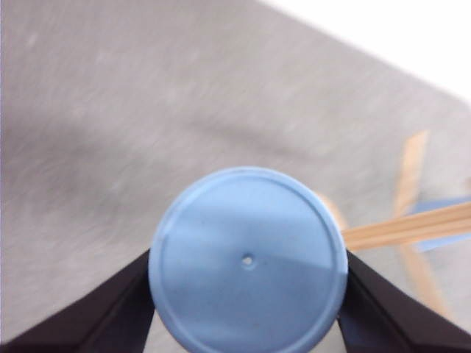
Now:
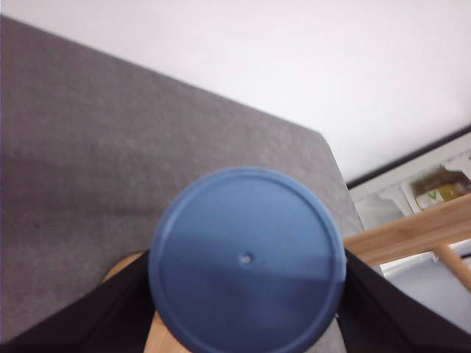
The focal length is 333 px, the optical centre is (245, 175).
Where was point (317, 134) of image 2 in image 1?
[464, 103]
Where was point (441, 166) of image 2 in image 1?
out of view
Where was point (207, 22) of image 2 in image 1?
out of view
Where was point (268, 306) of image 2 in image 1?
moved
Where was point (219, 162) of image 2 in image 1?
[359, 122]
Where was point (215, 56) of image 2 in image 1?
[369, 12]
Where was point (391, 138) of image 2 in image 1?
out of view
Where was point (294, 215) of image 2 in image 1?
moved
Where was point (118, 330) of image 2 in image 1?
on the gripper
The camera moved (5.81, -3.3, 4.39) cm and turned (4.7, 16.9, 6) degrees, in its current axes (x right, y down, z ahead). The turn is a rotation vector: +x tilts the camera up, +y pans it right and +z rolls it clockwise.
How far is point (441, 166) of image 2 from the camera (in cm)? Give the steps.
Match in image 1: out of view, so can't triangulate
Depth ≈ 160.8 cm
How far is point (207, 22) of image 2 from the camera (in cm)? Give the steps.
Match in image 1: out of view, so can't triangulate
Depth ≈ 53.1 cm
